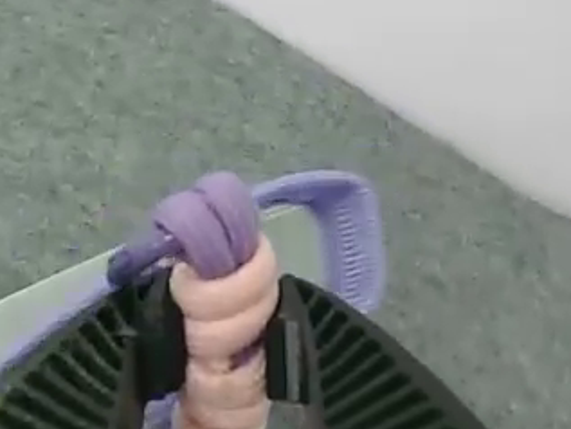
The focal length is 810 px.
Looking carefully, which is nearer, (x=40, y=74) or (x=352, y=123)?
(x=40, y=74)

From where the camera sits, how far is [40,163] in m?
0.383

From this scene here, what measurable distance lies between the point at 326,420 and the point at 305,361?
13 mm

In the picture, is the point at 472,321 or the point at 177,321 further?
the point at 472,321

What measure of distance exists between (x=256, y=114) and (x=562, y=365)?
0.206 meters

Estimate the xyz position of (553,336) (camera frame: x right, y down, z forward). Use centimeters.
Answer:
(14.0, 6.3, 43.5)

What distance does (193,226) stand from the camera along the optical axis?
110 mm

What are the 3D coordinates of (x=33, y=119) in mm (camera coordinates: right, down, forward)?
(-123, -46, 394)

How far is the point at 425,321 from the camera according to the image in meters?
0.410

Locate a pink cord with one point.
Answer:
(222, 314)

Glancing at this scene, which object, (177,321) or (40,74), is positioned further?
(40,74)

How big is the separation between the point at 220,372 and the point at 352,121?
362 millimetres

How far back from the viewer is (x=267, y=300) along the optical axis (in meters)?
0.118

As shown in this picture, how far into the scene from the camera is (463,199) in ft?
1.528

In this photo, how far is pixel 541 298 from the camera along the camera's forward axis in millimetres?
445

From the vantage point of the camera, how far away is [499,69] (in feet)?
1.476

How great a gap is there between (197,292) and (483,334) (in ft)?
1.083

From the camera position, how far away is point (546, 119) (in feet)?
1.512
